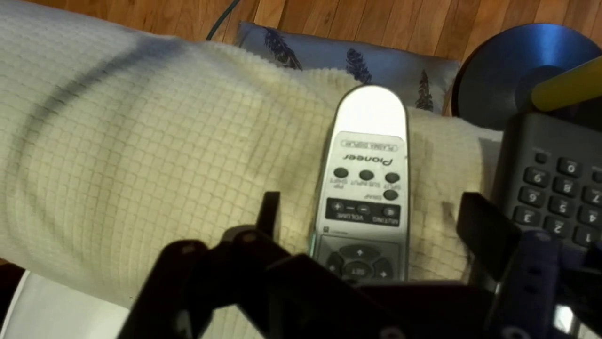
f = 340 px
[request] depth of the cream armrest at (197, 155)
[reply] 0.205 metres.
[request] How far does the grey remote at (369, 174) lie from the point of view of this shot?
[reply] 0.169 metres.
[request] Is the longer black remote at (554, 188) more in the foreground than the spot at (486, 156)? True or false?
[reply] True.
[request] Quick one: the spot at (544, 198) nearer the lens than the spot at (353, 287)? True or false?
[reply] False.
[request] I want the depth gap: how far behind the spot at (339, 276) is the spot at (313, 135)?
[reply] 0.041 metres.
